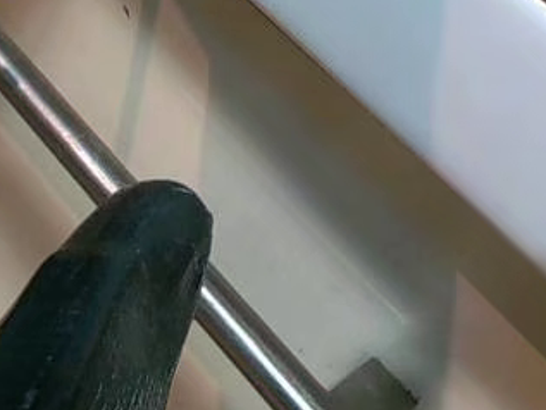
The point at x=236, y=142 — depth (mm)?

About 176 mm

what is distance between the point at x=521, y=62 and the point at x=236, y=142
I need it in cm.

About 7.8 cm

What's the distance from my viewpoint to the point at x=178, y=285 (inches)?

About 3.6 in

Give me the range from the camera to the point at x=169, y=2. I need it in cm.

About 18.5 cm

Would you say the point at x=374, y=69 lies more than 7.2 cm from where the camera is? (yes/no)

Yes

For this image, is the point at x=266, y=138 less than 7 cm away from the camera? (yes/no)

No

